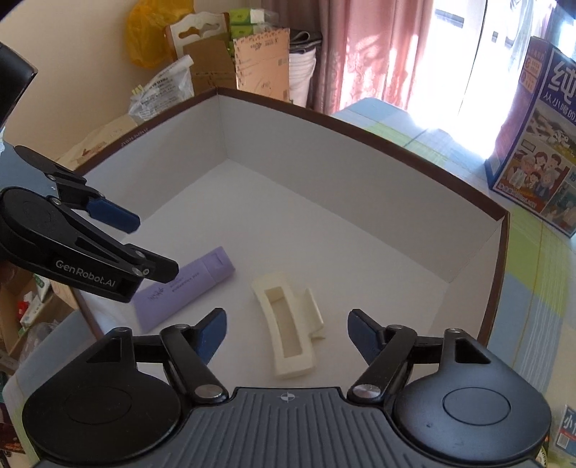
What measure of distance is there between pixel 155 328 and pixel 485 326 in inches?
10.34

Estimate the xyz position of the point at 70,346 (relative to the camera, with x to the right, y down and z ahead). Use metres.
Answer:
(-0.235, 0.105, 0.202)

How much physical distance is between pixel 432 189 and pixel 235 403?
0.214m

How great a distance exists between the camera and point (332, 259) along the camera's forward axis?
0.888 feet

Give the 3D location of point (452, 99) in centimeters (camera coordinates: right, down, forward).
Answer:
(88.7, -80.8, 109.4)

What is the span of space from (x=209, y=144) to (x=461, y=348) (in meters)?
0.344

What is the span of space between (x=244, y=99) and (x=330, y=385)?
300 millimetres

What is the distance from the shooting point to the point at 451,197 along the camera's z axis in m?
0.190

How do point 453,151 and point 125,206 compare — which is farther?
point 453,151

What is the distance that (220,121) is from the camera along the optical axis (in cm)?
31.2

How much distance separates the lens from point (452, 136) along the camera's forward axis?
0.442 m

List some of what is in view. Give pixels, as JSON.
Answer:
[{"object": "yellow bag", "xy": [147, 32]}]

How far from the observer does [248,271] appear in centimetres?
26.4

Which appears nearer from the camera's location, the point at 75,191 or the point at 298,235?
the point at 75,191

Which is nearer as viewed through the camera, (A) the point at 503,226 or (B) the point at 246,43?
(A) the point at 503,226

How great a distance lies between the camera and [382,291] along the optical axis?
0.248m

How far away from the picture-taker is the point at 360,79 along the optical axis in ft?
4.002

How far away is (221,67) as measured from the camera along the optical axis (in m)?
0.793
